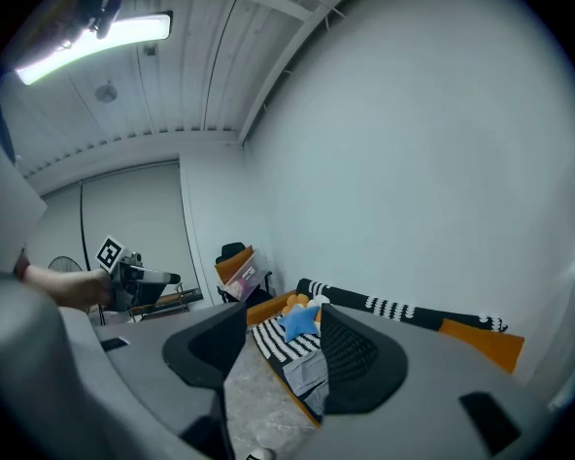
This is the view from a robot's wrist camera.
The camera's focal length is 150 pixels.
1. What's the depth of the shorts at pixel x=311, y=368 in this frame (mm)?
667 millimeters
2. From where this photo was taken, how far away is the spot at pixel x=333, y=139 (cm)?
94.9 centimeters
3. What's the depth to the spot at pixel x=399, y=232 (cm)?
68.9 centimeters
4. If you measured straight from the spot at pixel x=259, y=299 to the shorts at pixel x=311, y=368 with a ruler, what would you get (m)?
1.115 meters
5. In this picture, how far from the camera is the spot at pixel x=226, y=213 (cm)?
202.5 centimeters
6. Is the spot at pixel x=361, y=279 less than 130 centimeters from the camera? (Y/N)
Y
